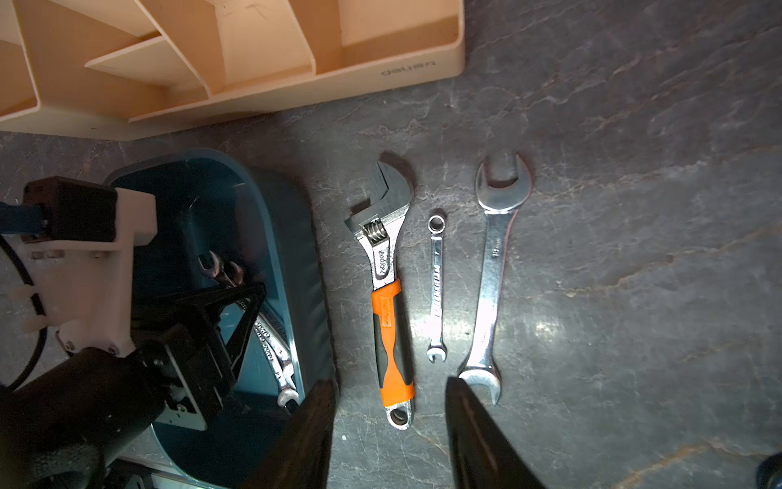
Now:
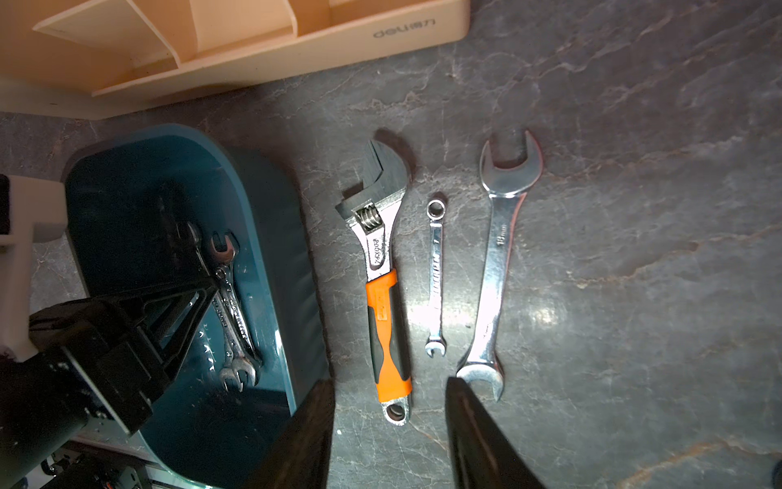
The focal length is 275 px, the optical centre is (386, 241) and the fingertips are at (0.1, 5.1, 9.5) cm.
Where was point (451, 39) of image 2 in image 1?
[449, 75]
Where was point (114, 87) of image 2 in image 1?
[149, 114]
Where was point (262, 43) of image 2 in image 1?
[284, 79]
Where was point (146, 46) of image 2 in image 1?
[177, 79]
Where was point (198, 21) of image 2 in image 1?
[227, 60]
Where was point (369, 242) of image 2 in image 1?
[375, 253]
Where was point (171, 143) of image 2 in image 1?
[200, 164]
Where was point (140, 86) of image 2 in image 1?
[172, 113]
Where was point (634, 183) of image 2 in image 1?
[614, 201]
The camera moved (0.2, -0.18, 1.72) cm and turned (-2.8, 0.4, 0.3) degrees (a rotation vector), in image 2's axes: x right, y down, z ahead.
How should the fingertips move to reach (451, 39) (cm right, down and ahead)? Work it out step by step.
In image 1: (449, 75)
Lens distortion: small
Without the rotation = (449, 75) rotated by (2.8, -0.4, -0.3) degrees = (448, 56)
Shift in y = 56 − 39 = 17 px
Pixels from centre = 56 − 241 = -185 px
Depth = (focal length × move down − pixels from centre × move ahead) / shift = (275 × (-0.18) − (-185) × 1.72) / 17 = (-49.5 − (-318.2)) / 17 = 268.7 / 17 = 15.8 cm
Right of the camera ≈ 3.8 cm
Down from the camera ≈ -10.8 cm
Offset = (right, down, depth) − fingertips = (3.8, -10.8, 15.8) − (0.1, 5.1, 9.5) = (3.7, -15.9, 6.3) cm
Between the fingers? no
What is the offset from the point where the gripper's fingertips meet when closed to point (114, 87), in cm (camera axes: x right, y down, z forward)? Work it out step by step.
In image 1: (149, 114)
Lens distortion: small
Without the rotation = (149, 114) rotated by (2.8, -0.4, -0.3) degrees = (139, 98)
Shift in x = 139 − 114 = 25 px
Pixels from centre = 139 − 386 = -247 px
Depth = (focal length × move right − pixels from centre × move ahead) / shift = (275 × 0.2 − (-247) × 1.72) / 25 = (55 − (-424.84)) / 25 = 479.84 / 25 = 19.2 cm
Right of the camera ≈ -19.1 cm
Down from the camera ≈ -10.0 cm
Offset = (right, down, depth) − fingertips = (-19.1, -10.0, 19.2) − (0.1, 5.1, 9.5) = (-19.2, -15.1, 9.7) cm
Between the fingers? no
